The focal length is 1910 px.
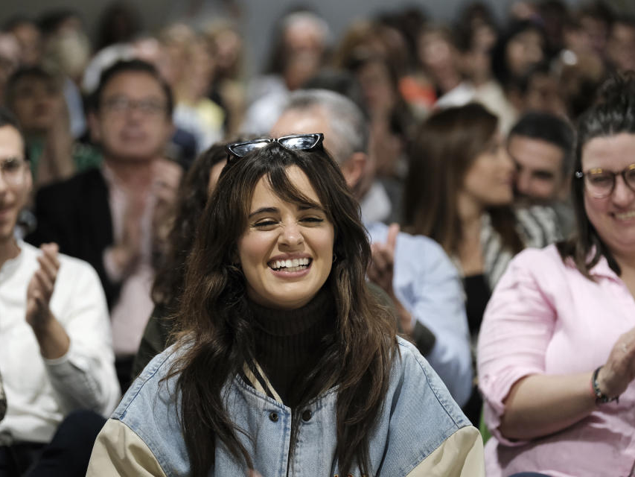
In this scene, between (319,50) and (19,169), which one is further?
(319,50)

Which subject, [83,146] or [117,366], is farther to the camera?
[83,146]

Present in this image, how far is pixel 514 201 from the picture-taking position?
6931mm

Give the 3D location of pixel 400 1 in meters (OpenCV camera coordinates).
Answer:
(0.75, -2.12, 17.07)

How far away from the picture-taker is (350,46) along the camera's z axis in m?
12.0

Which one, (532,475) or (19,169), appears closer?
(532,475)

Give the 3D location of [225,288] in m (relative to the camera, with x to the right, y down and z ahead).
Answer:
(-0.18, 0.10, 3.80)

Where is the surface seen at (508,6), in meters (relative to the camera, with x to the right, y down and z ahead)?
(1.74, -2.11, 17.40)

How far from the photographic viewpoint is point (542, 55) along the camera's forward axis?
13090 mm

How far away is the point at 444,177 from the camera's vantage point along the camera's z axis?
650 cm

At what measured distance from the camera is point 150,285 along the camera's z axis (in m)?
6.42

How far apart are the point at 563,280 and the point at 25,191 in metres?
1.61

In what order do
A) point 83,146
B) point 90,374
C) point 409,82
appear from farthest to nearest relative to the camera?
point 409,82, point 83,146, point 90,374

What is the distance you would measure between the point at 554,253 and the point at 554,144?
229cm

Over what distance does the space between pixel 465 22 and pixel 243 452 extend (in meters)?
12.6

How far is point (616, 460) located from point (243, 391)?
102 centimetres

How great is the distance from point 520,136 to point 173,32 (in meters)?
6.57

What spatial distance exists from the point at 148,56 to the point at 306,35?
5.55 ft

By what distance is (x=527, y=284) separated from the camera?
4.61 metres

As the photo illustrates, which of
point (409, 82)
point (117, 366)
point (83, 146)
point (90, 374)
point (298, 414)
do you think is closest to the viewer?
point (298, 414)

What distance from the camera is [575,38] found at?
14.0 metres

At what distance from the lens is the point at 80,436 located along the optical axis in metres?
4.33

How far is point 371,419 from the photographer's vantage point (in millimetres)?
3612
